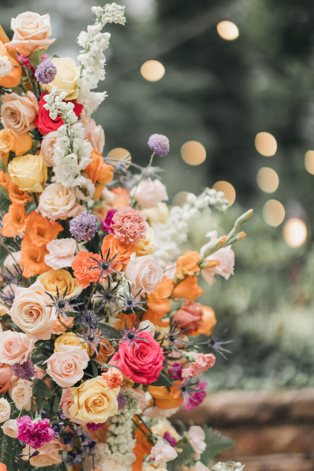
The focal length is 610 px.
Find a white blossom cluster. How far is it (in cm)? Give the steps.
Location: (95, 55)
Edges: (85, 114), (106, 4)
Apparent size = sqrt((106 - 85)^2 + (114 - 4)^2) = 112 px
Real size: about 17.9 cm
Depth = focal length * real size / apparent size = 610 * 17.9 / 112 = 97.5 cm
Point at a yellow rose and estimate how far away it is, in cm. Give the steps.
Location: (94, 400)
Edges: (70, 409), (118, 392)
Apparent size = sqrt((118 - 70)^2 + (409 - 392)^2) = 51 px
Real size: about 7.6 cm
Depth = focal length * real size / apparent size = 610 * 7.6 / 51 = 90.9 cm
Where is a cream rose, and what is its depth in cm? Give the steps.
Location: (33, 311)
Edges: (25, 288), (42, 339)
Apparent size = sqrt((42 - 25)^2 + (339 - 288)^2) = 54 px
Real size: about 7.8 cm
Depth = focal length * real size / apparent size = 610 * 7.8 / 54 = 88.1 cm
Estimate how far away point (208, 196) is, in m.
1.109
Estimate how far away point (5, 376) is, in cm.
102.9
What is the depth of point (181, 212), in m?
1.145
